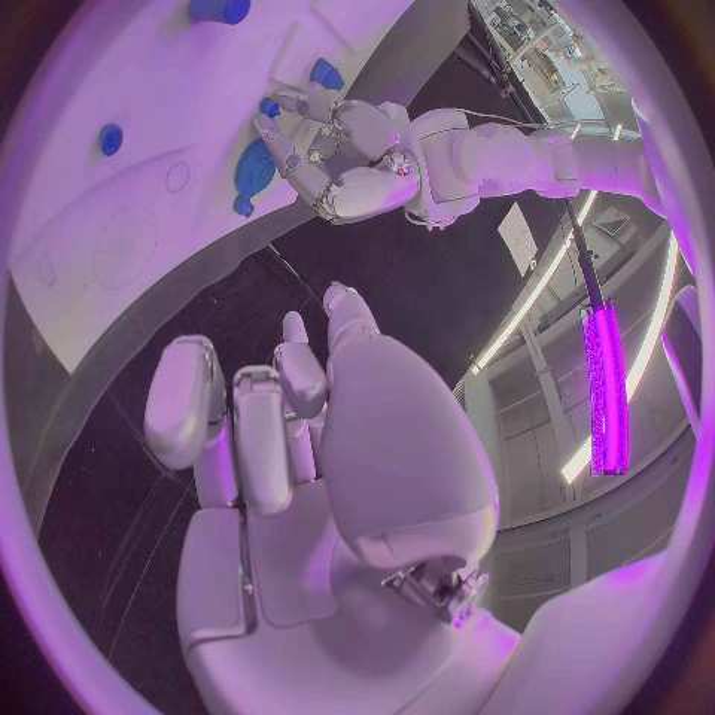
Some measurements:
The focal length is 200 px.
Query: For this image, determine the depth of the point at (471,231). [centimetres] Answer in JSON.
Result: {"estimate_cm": 85.8}
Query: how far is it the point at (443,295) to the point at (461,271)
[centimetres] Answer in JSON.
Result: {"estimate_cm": 14.3}
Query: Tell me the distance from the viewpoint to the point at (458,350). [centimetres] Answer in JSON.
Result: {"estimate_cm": 105.0}
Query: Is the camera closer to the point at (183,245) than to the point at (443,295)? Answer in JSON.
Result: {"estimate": true}
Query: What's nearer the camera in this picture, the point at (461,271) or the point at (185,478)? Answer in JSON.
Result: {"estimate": "point at (185,478)"}
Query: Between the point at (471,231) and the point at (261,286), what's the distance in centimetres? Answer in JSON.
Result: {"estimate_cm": 106.8}
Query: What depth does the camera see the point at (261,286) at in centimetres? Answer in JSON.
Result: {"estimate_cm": 84.7}
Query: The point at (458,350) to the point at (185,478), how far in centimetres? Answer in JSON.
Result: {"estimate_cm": 132.7}
